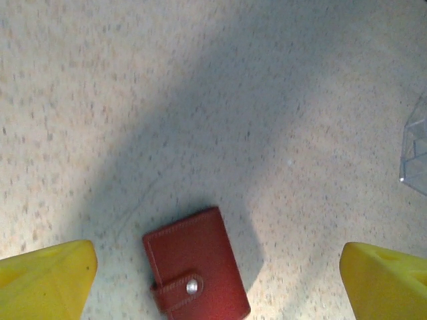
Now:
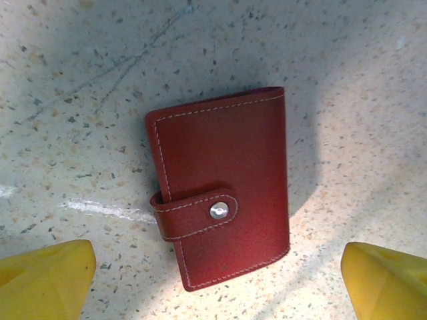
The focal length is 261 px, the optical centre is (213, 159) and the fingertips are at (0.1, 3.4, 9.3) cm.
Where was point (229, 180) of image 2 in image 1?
[196, 266]
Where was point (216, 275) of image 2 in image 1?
out of view
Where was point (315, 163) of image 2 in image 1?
[257, 245]
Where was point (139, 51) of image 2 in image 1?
[136, 203]
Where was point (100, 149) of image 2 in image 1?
[118, 262]
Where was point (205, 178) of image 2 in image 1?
[181, 267]
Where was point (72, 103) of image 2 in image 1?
[103, 237]
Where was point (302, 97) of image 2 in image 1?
[235, 206]
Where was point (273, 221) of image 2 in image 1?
[233, 291]
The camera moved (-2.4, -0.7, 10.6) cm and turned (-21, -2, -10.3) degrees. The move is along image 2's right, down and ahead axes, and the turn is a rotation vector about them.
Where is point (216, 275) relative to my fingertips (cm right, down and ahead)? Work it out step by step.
Match in image 1: out of view, so can't triangulate
Depth ≈ 14.9 cm
Right of the camera = (x − centre x) × depth ÷ focal length = (216 − 213) × 14.9 ÷ 261 = 0.2 cm
Down from the camera = (y − centre y) × depth ÷ focal length = (275 − 159) × 14.9 ÷ 261 = 6.6 cm
From the fingertips = (right, down, depth) − fingertips = (0.2, 6.6, 14.9) − (0.1, 3.4, 9.3) = (0.1, 3.2, 5.6) cm
Is that point where the fingertips would close? no
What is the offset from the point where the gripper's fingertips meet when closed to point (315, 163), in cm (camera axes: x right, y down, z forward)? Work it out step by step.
Match in image 1: (257, 245)
Lens distortion: small
With the camera's turn undone = (257, 245) rotated by (21, 2, 10.3) degrees = (257, 154)
Shift in x = 257 − 315 = -58 px
Pixels from centre = 257 − 213 = 44 px
Depth = (focal length × move right − pixels from centre × move ahead) ÷ shift = (261 × (-2.4) − 44 × 10.6) ÷ (-58) = (-626.4 − 466.4) ÷ (-58) = -1092.8 ÷ (-58) = 18.8 cm
Right of the camera = (x − centre x) × depth ÷ focal length = (315 − 213) × 18.8 ÷ 261 = 7.3 cm
Down from the camera = (y − centre y) × depth ÷ focal length = (163 − 159) × 18.8 ÷ 261 = 0.3 cm
From the fingertips = (right, down, depth) − fingertips = (7.3, 0.3, 18.8) − (0.1, 3.4, 9.3) = (7.2, -3.1, 9.5) cm
Is that point where the fingertips would close? no
